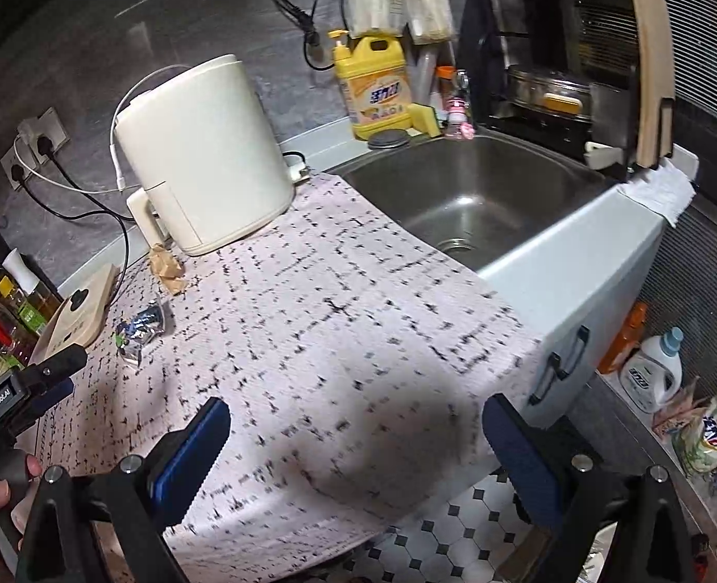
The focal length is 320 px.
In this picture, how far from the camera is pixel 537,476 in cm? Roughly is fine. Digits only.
6
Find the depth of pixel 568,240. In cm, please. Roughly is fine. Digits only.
29
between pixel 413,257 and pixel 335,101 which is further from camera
pixel 335,101
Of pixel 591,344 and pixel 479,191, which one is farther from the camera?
pixel 479,191
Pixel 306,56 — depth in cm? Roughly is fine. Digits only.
48
